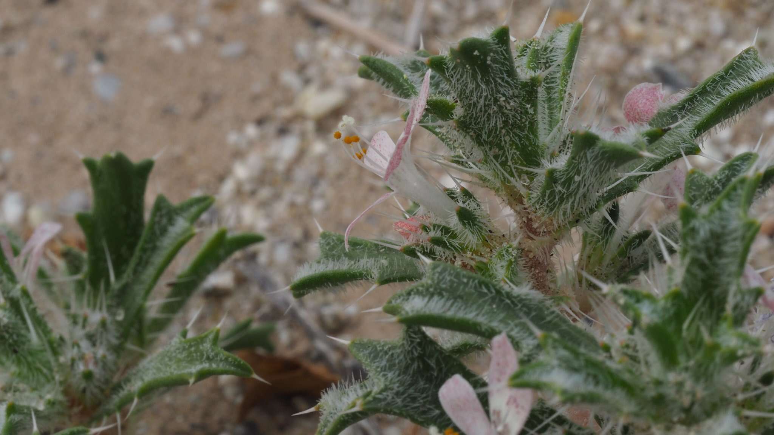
[request] how far apart the pink petal at 410,125 and the pale pink flower at 397,162
(in millimeters)
[reply] 6 mm
[request] From where this photo was taken, how far away is the green leaf at 481,309? (in millimeters)
[reply] 126 mm
[request] the depth at the spotted petal at 505,395? (in millimeters)
[reply] 123 mm
[request] Let me know the depth of the pale pink flower at 397,162. (in millimeters)
[reply] 134 mm
[request] what's the gap in depth from the hairy stem at 534,244 to the spot at 69,329
(in millimeters)
[reply] 36 mm
[request] Camera distance of the pink petal at 410,125? (in millimeters)
[reply] 130 mm
